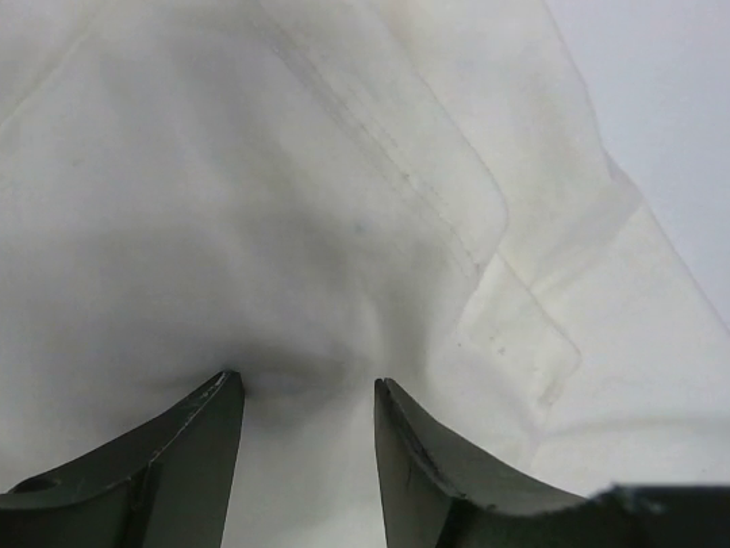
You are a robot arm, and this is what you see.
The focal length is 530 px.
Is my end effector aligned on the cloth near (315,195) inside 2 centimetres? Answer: no
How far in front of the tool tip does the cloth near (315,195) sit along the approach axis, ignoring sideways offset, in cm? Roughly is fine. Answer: around 3 centimetres
